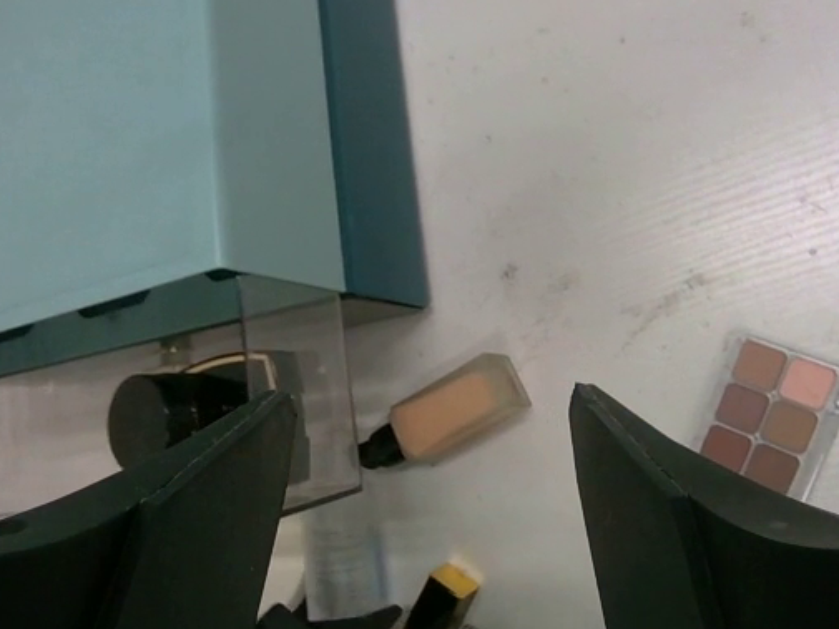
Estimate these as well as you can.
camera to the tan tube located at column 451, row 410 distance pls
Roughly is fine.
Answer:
Looks like 34 cm.
